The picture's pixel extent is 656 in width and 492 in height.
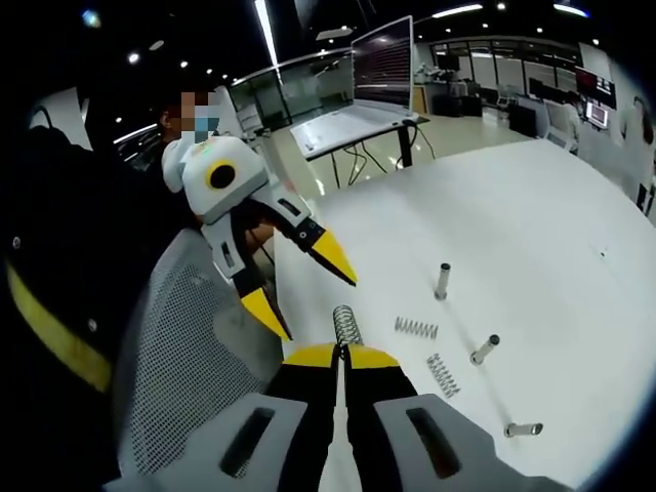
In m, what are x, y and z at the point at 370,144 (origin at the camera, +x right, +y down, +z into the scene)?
(0.567, -1.752, 3.232)

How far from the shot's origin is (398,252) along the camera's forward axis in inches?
12.97

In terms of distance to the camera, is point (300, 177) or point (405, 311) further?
point (300, 177)

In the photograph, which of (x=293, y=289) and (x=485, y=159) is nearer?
(x=293, y=289)

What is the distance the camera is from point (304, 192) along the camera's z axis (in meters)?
2.492

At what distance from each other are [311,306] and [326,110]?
5.810 metres

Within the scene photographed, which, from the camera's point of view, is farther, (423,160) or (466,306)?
(423,160)

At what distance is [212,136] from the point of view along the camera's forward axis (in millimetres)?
148

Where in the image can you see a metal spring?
(345,324)

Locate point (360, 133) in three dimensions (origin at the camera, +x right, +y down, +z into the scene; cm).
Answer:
(4.8, -23.2, 38.5)

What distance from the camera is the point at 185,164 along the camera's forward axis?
0.451 ft

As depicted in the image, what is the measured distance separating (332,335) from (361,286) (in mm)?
82

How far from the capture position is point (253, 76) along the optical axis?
381.0cm

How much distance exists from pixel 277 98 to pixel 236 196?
228.17 inches

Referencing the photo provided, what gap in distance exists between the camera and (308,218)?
18.9 centimetres

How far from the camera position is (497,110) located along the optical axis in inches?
117.82

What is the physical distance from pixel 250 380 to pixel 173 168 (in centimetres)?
24.7

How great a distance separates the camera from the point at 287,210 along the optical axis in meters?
0.191
